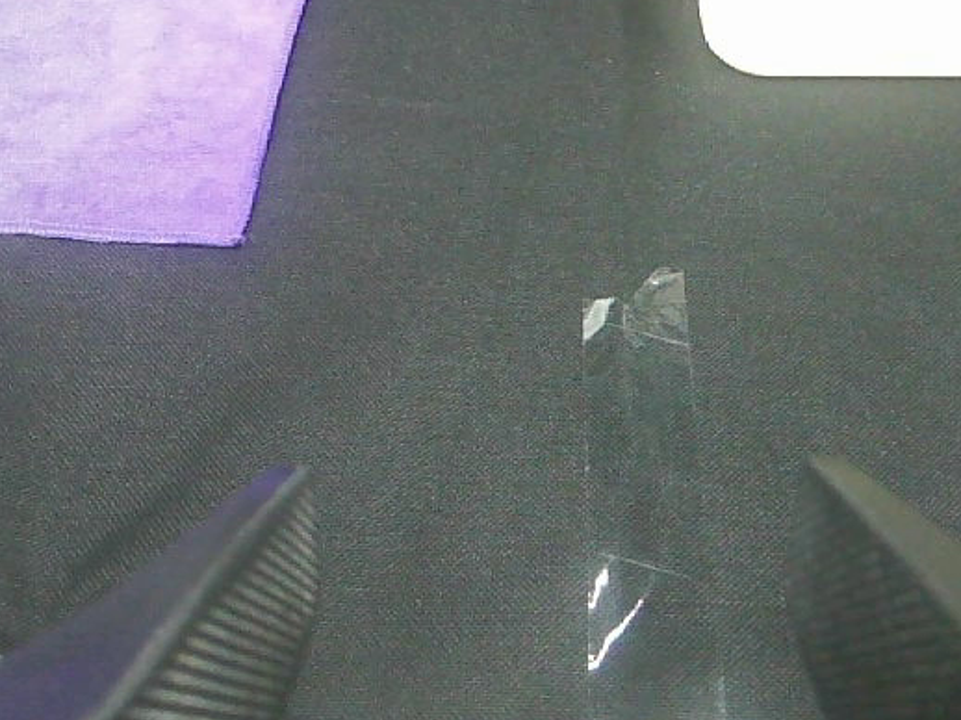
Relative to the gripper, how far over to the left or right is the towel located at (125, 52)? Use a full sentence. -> With respect to the gripper tips, the lateral displacement of the towel located at (125, 52) is 20.5 cm left.
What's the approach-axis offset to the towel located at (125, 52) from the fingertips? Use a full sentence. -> The axial distance from the jaws to the towel located at (125, 52) is 38.4 cm.
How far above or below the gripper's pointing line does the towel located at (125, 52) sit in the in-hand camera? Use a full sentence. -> In the end effector frame, the vertical misalignment between the approach axis and the towel located at (125, 52) is 1.5 cm up.
